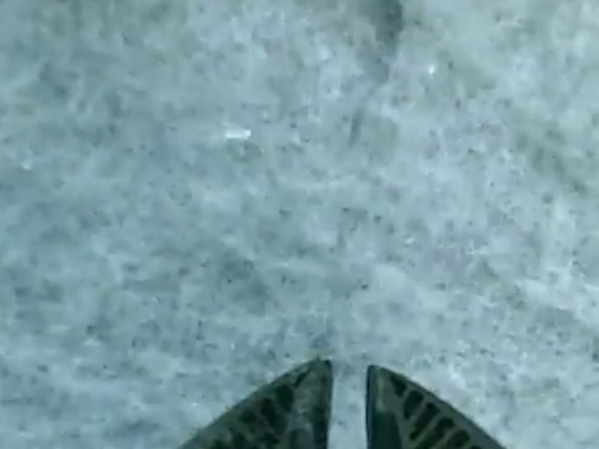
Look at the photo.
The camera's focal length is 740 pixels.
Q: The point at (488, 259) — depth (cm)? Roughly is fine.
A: 13 centimetres
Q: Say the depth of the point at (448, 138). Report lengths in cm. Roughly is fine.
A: 14 centimetres
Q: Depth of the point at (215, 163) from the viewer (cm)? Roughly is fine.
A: 14 centimetres
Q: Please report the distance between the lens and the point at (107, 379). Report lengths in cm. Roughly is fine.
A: 13 centimetres
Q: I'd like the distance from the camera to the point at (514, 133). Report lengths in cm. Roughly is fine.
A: 14 centimetres
